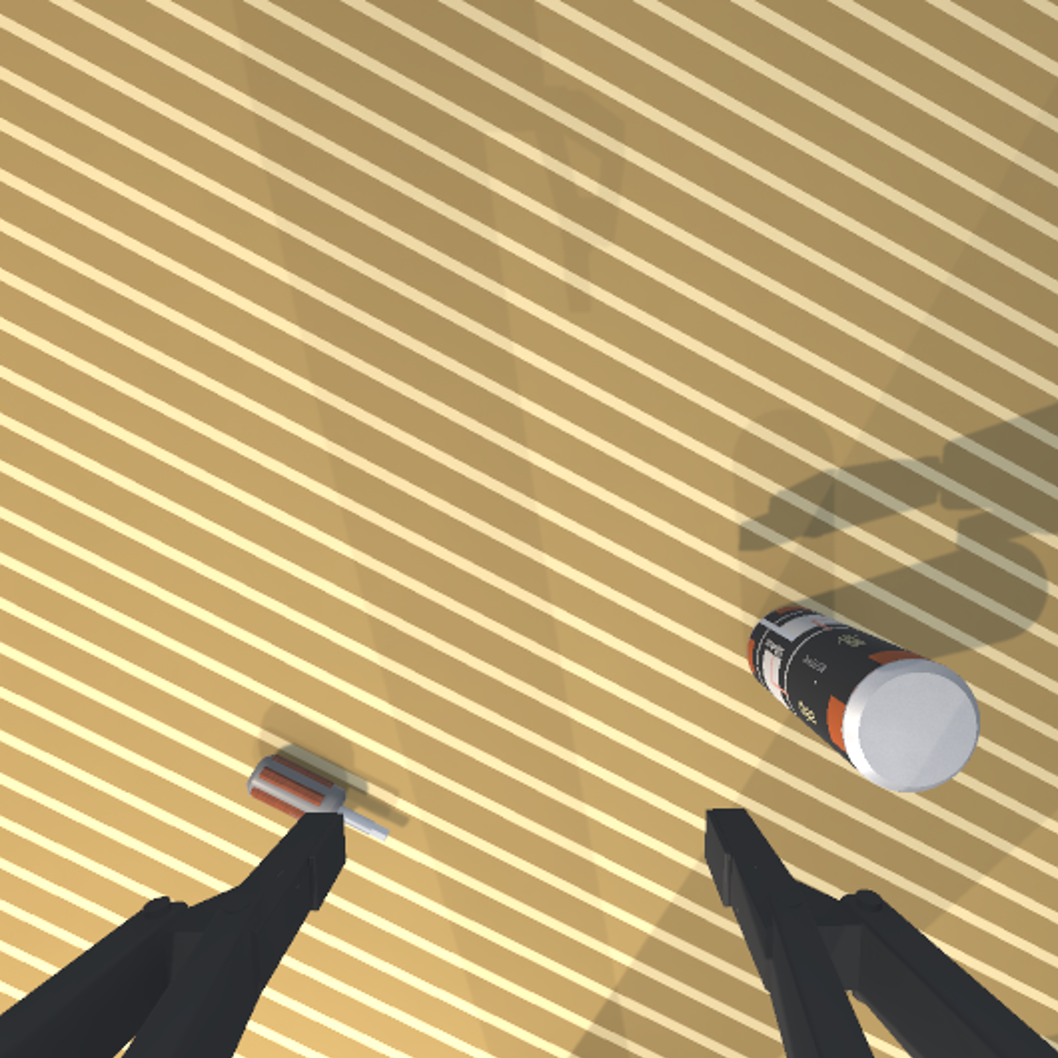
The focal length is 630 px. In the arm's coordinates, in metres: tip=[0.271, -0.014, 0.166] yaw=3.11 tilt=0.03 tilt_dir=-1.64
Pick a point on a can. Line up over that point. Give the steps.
Can: at (867, 697)
Spot straight below the gripper: (545, 644)
Error right in the image ≈ 0.125 m
Error up in the image ≈ 0.008 m (measured in the arm's xy plane; from this camera angle, the point appears below the landing spot)
Image right, in the arm's axes = (cos(yaw), sin(yaw)) = (cos(3.11), sin(3.11)) = (-1.000, 0.032)
Image up, in the arm's axes = (-sin(yaw), cos(yaw)) = (-0.032, -1.000)
Move = error right · image right + error up · image up = 0.125 · (-1.000, 0.032) + 0.008 · (-0.032, -1.000) = (-0.125, -0.004) m
Goal = tip + move = (0.271, -0.014) + (-0.125, -0.004) = (0.146, -0.018) m
Length of the move = √((-0.125)² + (-0.004)²) = 0.125 m
Lined up already (within 0.02 m)? 0.125 ≥ 0.02, so no
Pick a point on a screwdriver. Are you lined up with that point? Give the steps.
Screwdriver: at (304, 793)
Spot straight below the gripper: (545, 644)
Error right in the image ≈ -0.137 m
Error up in the image ≈ -0.078 m
Image right, in the arm's axes = (cos(yaw), sin(yaw)) = (cos(3.11), sin(3.11)) = (-1.000, 0.032)
Image up, in the arm's axes = (-sin(yaw), cos(yaw)) = (-0.032, -1.000)
Move = error right · image right + error up · image up = -0.137 · (-1.000, 0.032) + (-0.078) · (-0.032, -1.000) = (0.139, 0.074) m
Goal = tip + move = (0.271, -0.014) + (0.139, 0.074) = (0.410, 0.060) m
Length of the move = √(0.139² + 0.074²) = 0.157 m
Lined up (within 0.02 m)? 0.157 ≥ 0.02, so no
